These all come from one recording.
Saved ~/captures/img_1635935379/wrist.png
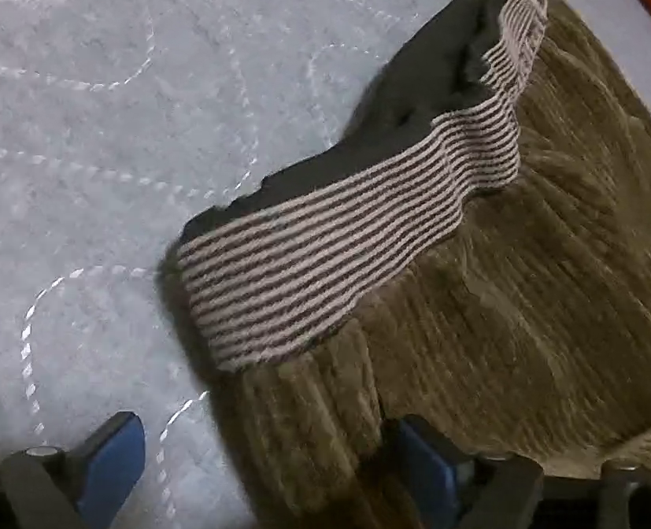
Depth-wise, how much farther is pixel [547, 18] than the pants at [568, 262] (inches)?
2 inches
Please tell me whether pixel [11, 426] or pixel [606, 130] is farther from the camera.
pixel [606, 130]
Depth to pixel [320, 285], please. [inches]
6 inches
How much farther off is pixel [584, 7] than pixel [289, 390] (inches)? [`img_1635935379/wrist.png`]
11 inches
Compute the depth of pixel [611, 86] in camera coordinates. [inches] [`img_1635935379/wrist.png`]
13 inches
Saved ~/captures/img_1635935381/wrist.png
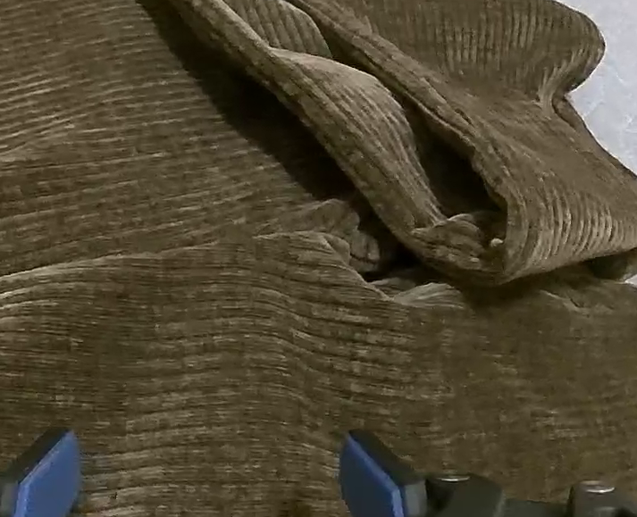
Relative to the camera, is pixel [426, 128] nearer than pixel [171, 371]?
nope
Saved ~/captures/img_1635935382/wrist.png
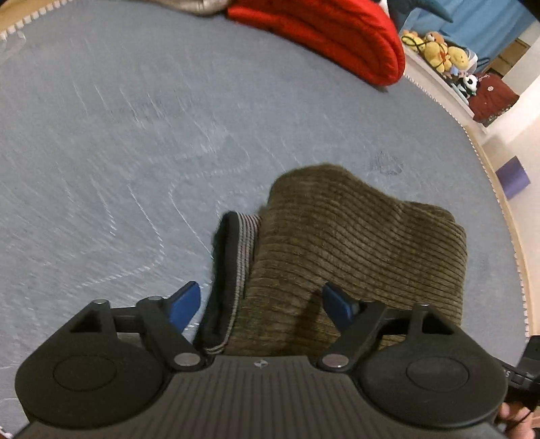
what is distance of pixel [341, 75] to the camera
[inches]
24 inches
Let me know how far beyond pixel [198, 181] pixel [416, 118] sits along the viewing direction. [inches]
17 inches
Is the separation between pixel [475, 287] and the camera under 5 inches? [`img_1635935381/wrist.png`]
nope
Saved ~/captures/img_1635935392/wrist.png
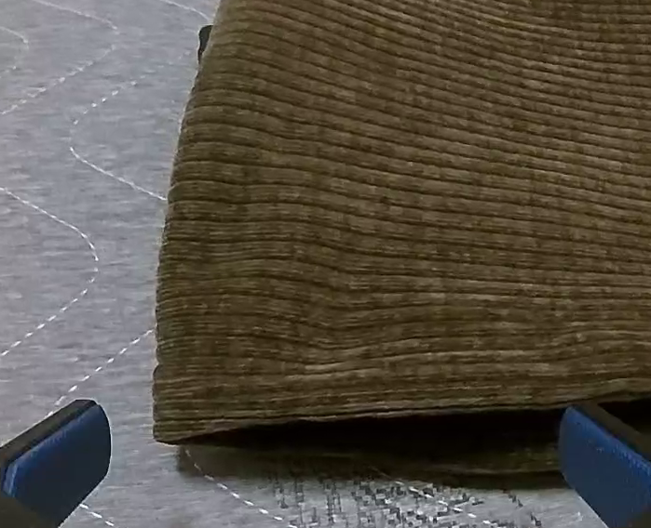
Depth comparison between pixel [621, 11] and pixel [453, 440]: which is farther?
pixel [621, 11]
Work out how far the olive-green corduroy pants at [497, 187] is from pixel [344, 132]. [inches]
2 inches
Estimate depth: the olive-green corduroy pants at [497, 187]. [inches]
8 inches
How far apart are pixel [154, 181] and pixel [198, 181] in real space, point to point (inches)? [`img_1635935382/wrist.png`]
2 inches
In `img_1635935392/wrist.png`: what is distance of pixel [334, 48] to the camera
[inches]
8 inches
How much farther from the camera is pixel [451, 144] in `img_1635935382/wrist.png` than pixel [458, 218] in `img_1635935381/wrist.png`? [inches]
21 inches
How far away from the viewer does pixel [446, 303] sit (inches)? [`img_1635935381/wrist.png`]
10 inches
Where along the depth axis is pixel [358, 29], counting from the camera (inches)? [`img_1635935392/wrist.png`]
9 inches
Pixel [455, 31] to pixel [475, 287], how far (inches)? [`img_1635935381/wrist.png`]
8 inches
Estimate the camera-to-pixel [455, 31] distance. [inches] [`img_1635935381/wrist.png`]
15 inches
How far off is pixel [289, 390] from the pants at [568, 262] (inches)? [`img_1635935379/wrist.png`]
6 inches
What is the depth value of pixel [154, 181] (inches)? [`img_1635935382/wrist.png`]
10 inches
